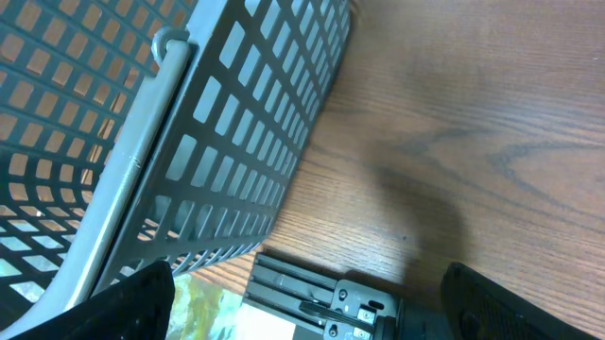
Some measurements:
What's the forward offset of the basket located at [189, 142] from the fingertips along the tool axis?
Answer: About 7.0 centimeters
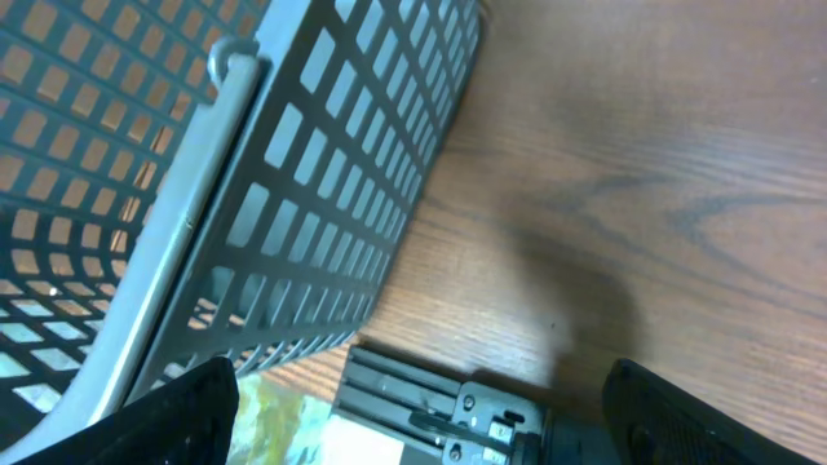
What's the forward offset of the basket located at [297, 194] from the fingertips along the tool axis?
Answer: About 9.5 centimeters
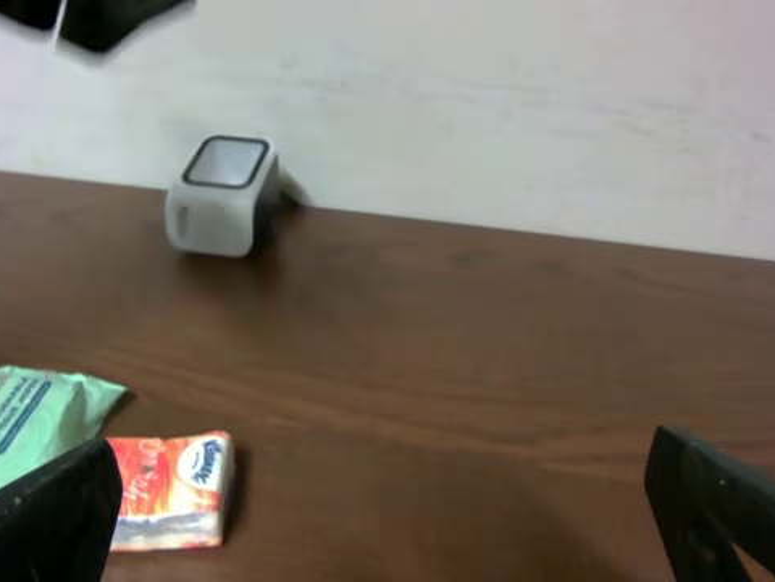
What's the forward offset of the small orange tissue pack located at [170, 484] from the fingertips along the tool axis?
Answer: About 11.3 centimeters
